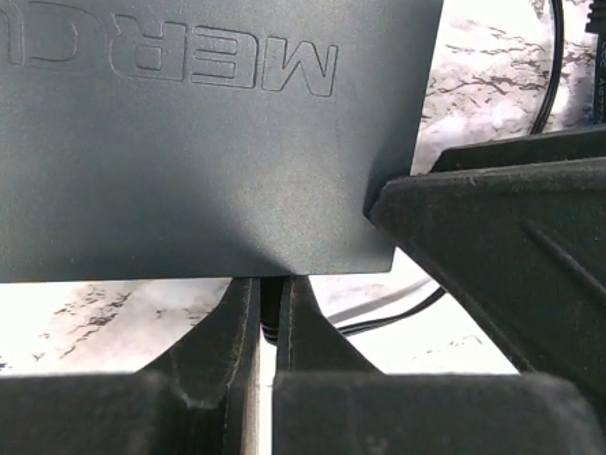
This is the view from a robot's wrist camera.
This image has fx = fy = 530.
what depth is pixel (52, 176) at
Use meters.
0.103m
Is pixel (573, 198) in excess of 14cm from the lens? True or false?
false
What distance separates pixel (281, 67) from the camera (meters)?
0.112m
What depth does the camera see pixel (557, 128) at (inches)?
6.9in
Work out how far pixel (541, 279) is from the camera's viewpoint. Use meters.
0.106m
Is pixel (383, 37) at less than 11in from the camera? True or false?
true
